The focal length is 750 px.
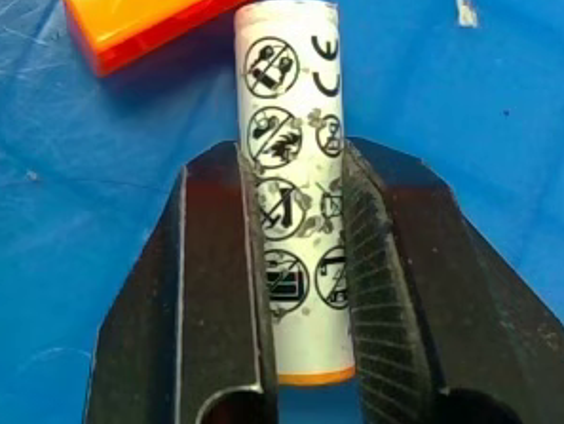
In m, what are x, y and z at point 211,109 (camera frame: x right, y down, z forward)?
(-0.010, -0.015, 0.110)

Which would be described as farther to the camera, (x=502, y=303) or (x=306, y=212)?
(x=306, y=212)

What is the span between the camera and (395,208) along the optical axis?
0.082 m

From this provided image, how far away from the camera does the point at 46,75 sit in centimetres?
10.3

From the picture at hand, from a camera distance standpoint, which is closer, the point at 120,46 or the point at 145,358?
the point at 145,358

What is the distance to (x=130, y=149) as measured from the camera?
107mm

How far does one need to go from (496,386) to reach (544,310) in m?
0.011

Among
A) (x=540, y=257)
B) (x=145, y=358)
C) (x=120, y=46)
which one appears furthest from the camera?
(x=540, y=257)

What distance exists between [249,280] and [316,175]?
3.2 centimetres

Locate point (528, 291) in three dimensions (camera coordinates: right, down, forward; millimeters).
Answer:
(23, 7, 74)

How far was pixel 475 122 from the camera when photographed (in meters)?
0.123

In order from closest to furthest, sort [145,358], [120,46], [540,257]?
[145,358]
[120,46]
[540,257]

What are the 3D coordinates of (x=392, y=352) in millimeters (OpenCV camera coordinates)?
(10, 13, 75)

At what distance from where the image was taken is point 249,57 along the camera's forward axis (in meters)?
0.105

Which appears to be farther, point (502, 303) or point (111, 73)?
point (111, 73)

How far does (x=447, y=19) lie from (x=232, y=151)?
0.150 ft

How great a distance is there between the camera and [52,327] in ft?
0.335

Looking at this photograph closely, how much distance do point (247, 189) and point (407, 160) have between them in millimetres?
22

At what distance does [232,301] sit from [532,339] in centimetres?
2.6

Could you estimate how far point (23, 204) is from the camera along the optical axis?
0.335ft

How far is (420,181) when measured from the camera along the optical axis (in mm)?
89

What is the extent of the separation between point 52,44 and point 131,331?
54 mm

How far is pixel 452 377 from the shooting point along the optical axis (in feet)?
0.214
